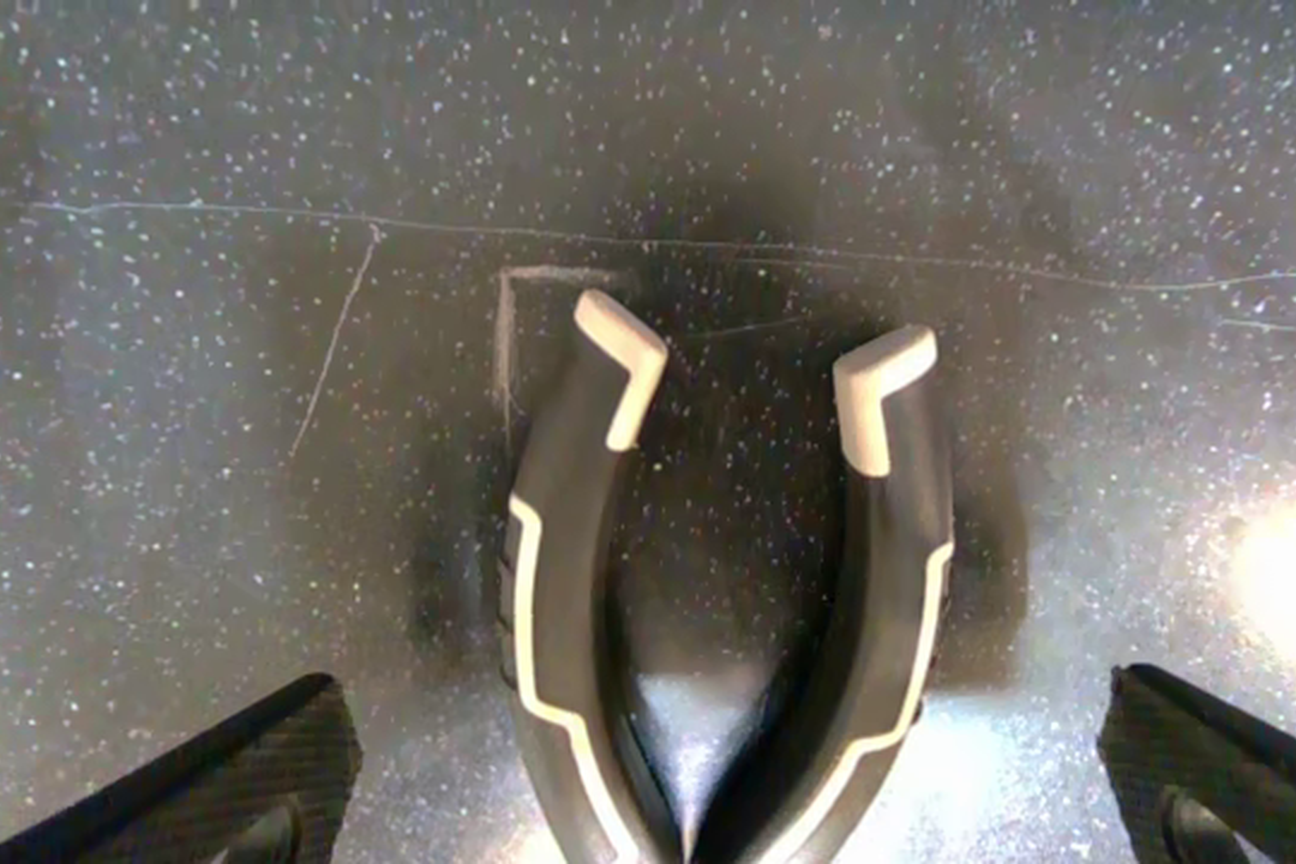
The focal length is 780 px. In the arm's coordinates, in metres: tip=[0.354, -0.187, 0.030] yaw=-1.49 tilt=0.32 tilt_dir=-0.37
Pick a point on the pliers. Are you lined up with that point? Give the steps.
Pliers: pixel (570, 565)
Going straight down, the gripper lands at: (703, 655)
Offset right in the picture ≈ -0.017 m
Offset up in the picture ≈ 0.019 m
Picture right, in the arm's axes = (cos(yaw), sin(yaw)) = (cos(-1.49), sin(-1.49)) = (0.081, -0.997)
Picture up, in the arm's axes = (-sin(yaw), cos(yaw)) = (0.997, 0.081)
Move = offset right × picture right + offset up × picture up = -0.017 × (0.081, -0.997) + 0.019 × (0.997, 0.081) = (0.018, 0.018) m
Goal = tip + move = (0.354, -0.187) + (0.018, 0.018) = (0.372, -0.169) m
Distance to move = √(0.018² + 0.018²) = 0.025 m
Lined up (within 0.02 m)? 0.025 ≥ 0.02, so no
